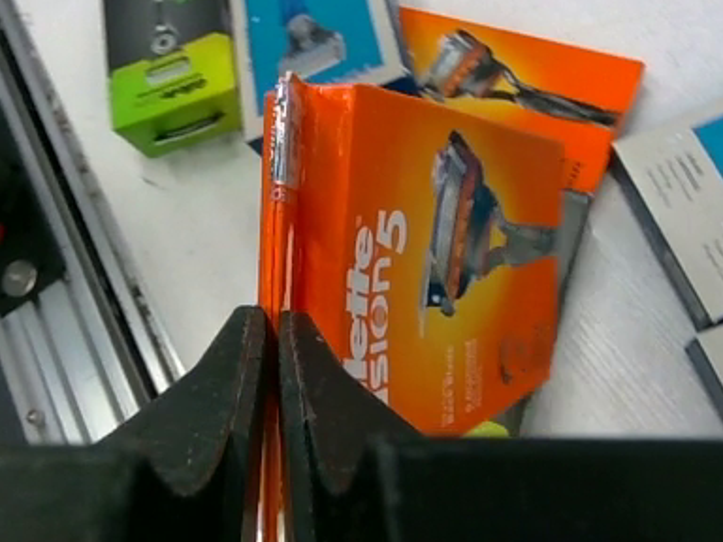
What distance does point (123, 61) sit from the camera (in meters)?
0.517

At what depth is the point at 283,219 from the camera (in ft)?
0.471

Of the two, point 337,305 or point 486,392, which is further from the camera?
point 486,392

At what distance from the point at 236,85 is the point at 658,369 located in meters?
0.311

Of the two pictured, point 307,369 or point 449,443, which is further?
point 307,369

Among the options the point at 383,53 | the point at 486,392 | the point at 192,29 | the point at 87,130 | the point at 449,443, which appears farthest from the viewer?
the point at 87,130

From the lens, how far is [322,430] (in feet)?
0.273

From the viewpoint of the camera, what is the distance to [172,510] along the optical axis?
45 millimetres

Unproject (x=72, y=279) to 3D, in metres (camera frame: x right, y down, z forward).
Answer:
(-0.216, 0.007, 0.536)

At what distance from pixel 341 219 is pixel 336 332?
0.026m

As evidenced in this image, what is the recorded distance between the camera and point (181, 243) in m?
0.529

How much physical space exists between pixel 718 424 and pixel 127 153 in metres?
0.433

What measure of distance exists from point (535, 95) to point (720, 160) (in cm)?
10.9

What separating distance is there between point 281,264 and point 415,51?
0.383 metres

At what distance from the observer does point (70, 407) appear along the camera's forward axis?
0.513 metres

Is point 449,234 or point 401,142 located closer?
point 401,142

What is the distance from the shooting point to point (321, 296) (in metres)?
0.164

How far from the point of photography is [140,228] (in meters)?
0.541

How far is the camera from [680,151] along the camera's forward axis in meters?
0.426

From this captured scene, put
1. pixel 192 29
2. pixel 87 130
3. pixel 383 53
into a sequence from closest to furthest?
pixel 383 53
pixel 192 29
pixel 87 130

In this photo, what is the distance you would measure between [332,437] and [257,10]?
481mm

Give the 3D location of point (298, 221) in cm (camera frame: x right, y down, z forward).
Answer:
(-1.3, -1.0, 15.4)

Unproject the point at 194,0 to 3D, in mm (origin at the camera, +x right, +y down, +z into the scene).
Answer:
(-121, -196, 516)
